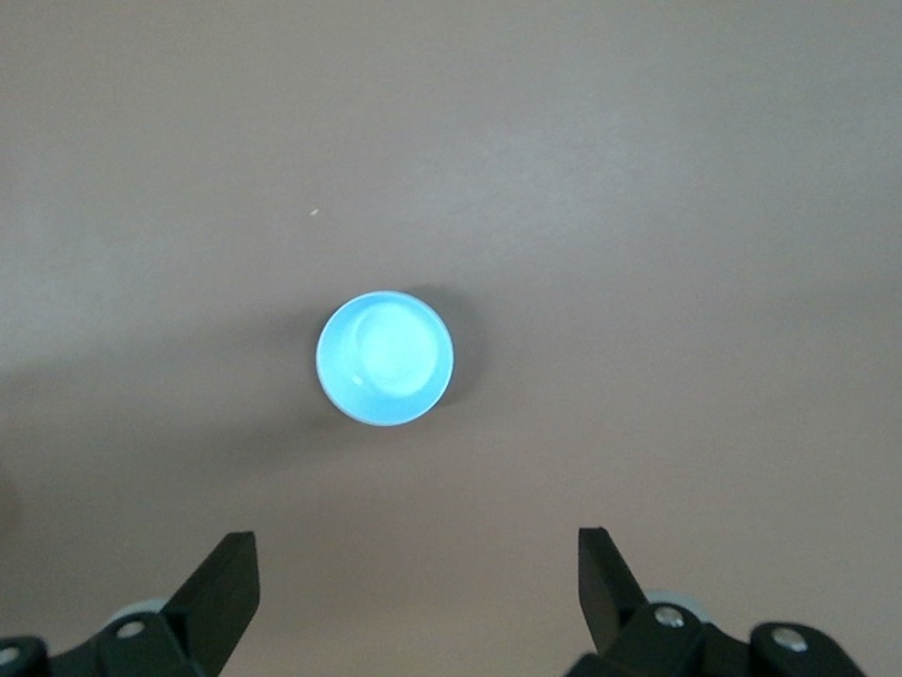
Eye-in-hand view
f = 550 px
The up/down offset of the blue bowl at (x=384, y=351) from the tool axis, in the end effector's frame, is 0.7 cm up.
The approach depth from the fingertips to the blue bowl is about 36.5 cm.
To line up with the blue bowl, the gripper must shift left.
